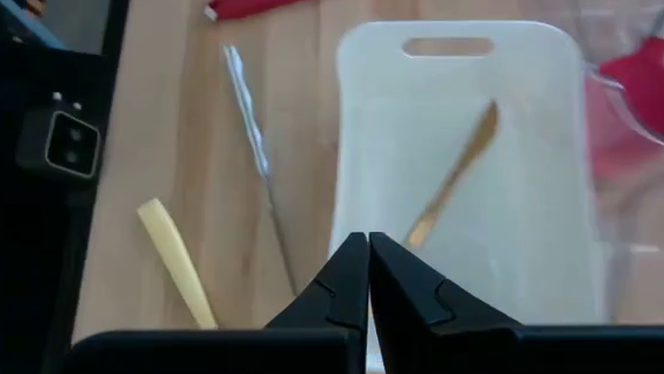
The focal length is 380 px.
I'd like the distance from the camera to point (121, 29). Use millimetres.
about 359mm
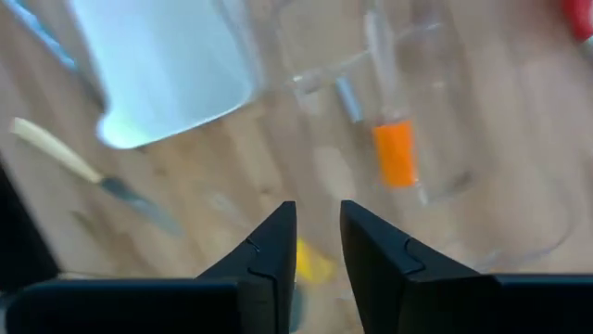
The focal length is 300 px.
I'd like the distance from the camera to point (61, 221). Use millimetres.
about 360mm
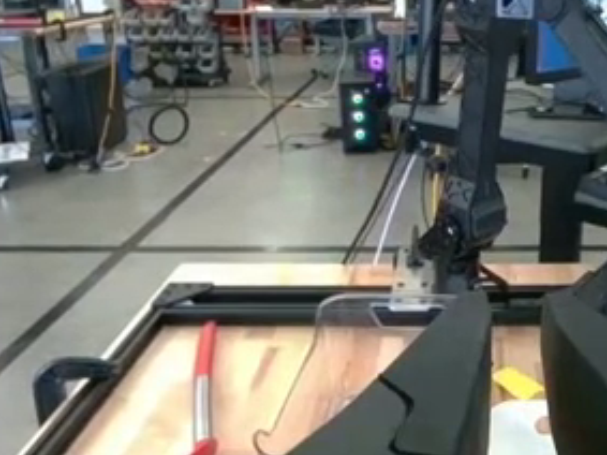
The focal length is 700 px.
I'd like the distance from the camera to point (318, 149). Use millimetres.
about 3543mm
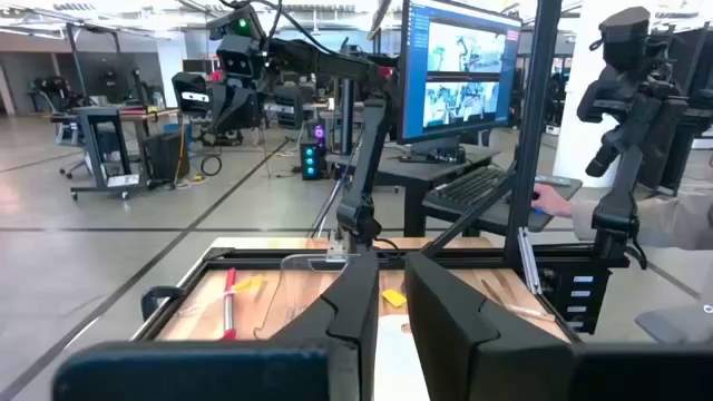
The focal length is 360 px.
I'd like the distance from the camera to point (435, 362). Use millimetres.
about 78mm
